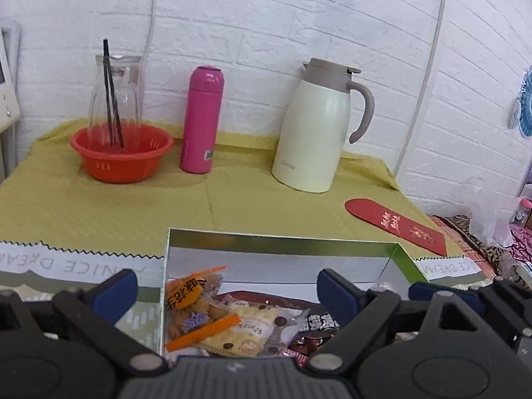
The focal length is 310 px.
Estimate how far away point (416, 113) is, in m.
0.693
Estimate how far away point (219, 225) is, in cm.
44.7
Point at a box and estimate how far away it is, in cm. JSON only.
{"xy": [284, 267], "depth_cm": 33.6}
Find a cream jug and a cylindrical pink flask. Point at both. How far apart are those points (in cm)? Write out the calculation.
Cream jug: pixel (313, 133), depth ≈ 56.0 cm
Cylindrical pink flask: pixel (206, 82), depth ≈ 51.0 cm
Gap across the image ≈ 21.4 cm
Depth gap = 56.0 - 51.0 = 5.0 cm
Distance = √(gap across the image² + depth gap²) = √(21.4² + 5.0²) = 22.0 cm
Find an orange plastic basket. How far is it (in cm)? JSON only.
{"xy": [105, 166], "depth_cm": 45.8}
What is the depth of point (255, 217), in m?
0.488
